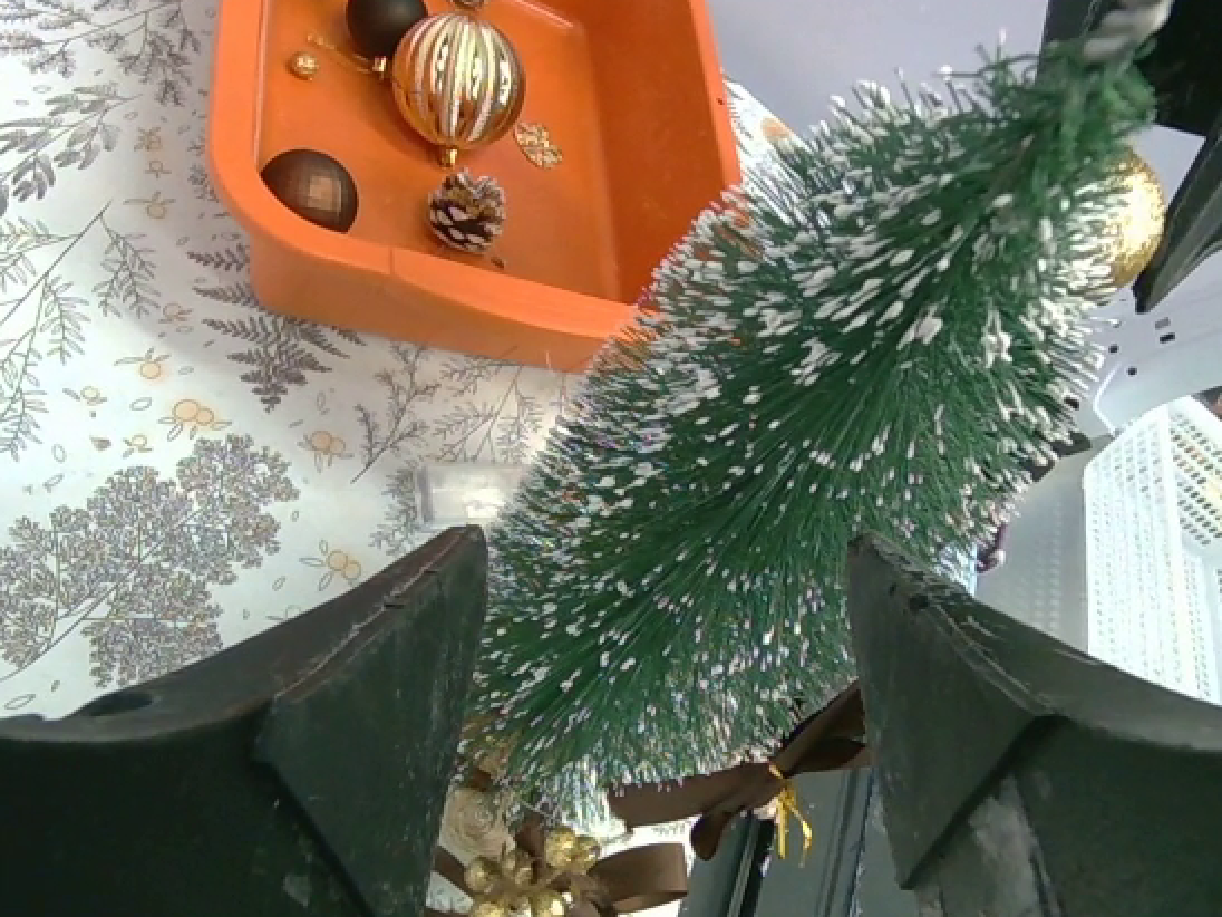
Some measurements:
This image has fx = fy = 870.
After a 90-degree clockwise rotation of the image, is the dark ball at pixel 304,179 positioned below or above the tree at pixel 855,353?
Above

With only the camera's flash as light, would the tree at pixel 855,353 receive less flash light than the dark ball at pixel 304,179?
No

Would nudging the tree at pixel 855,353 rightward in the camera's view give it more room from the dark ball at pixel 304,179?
Yes

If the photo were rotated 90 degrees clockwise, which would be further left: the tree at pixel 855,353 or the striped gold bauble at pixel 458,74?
The tree

